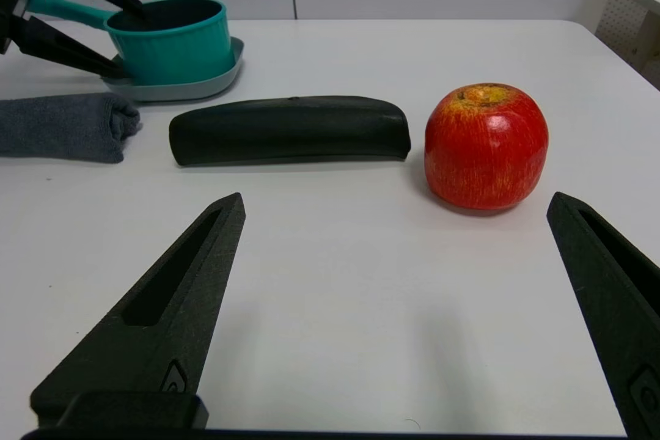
Question: How much jaw opening does the apple at [486, 146] require (cm)? Tell me briefly.
Answer: Probably around 7 cm.

Question: What's the distance from my viewpoint to the apple at [486, 146] (cm)? Answer in a sentence.
Answer: That's 23 cm.

